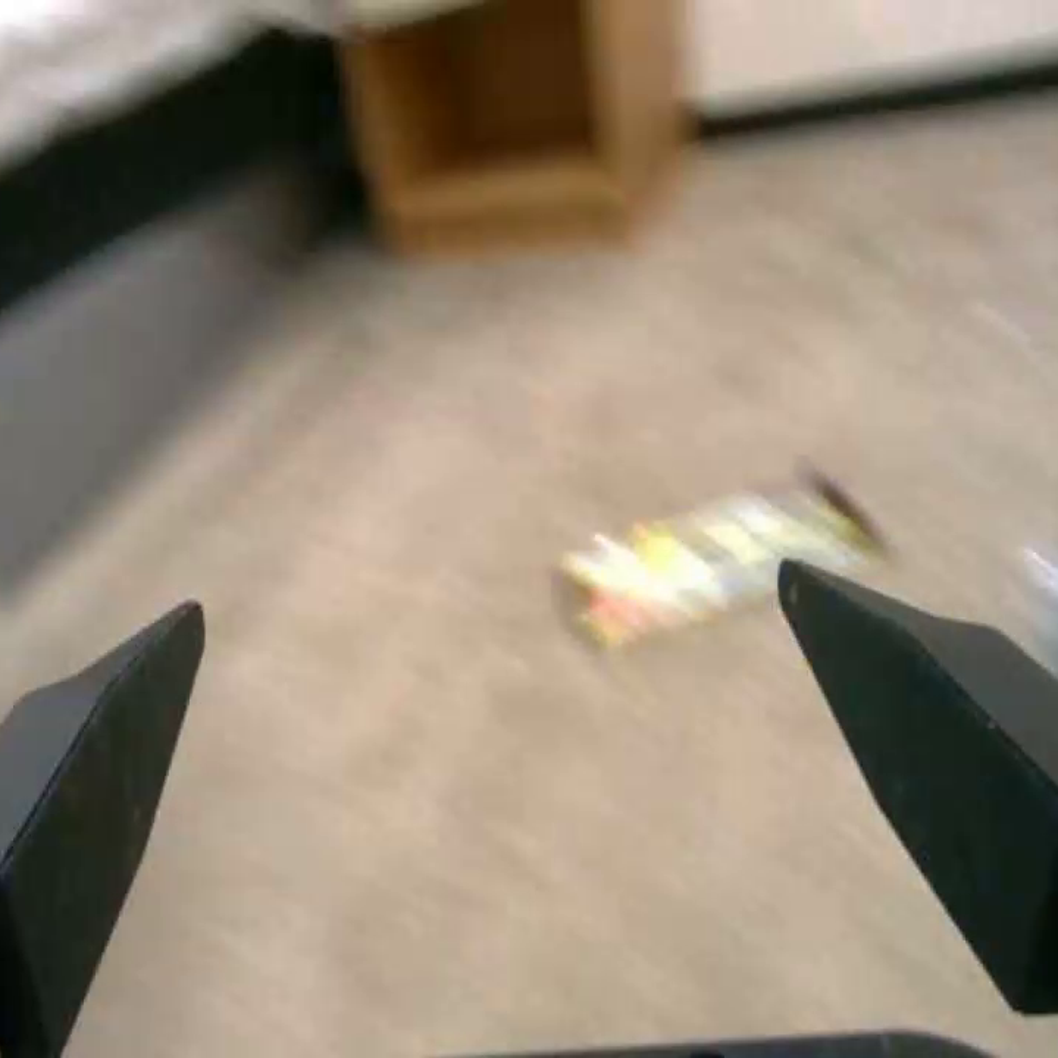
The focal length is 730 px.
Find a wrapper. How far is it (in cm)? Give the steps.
Position in the image: (714, 559)
Edge pixels: (572, 603), (863, 510)
Span in pixels = sqrt((863 - 572)^2 + (603 - 510)^2) = 305 px
True span ≈ 21.2 cm
Depth = focal length * true span / span in pixels = 730 * 21.2 / 305 = 50.7 cm
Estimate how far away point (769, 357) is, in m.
0.69
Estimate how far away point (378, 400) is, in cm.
83.6
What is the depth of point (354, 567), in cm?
62.8
